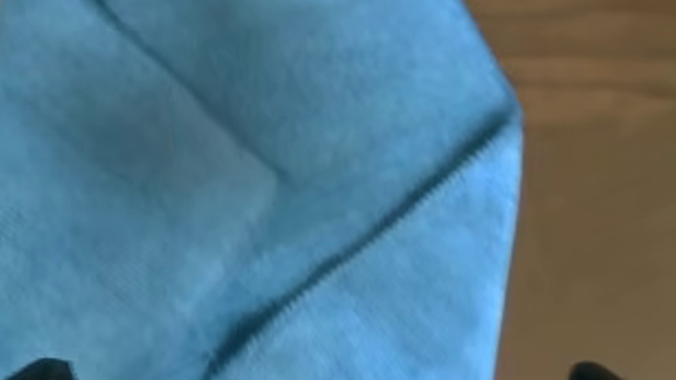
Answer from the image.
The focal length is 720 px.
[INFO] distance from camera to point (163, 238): 24.1 cm
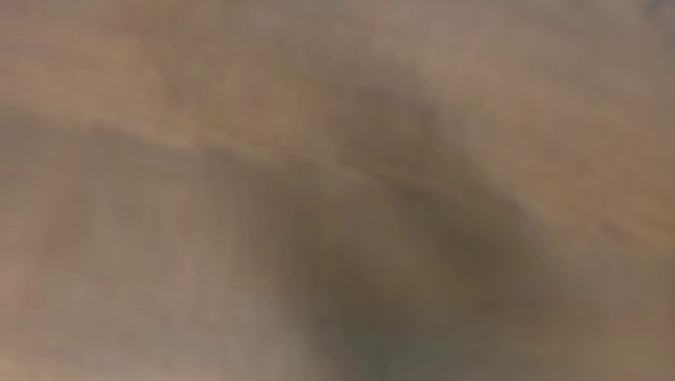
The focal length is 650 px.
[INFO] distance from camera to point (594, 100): 54.3 cm
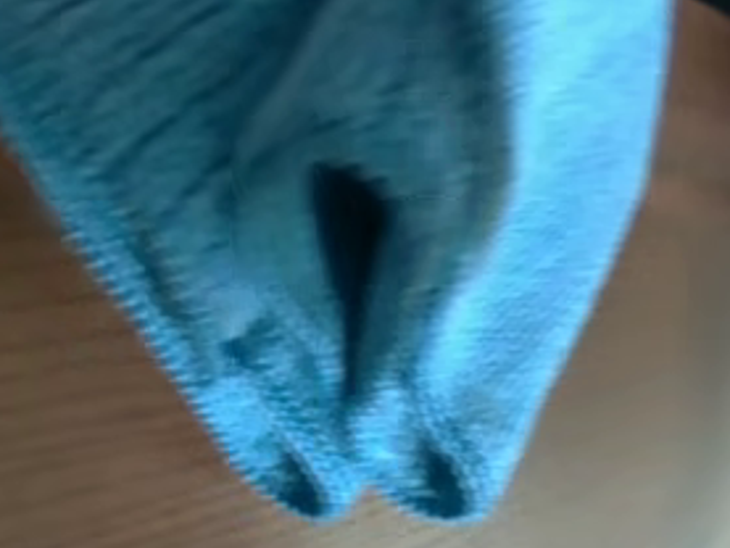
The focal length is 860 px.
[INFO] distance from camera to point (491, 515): 24.4 cm
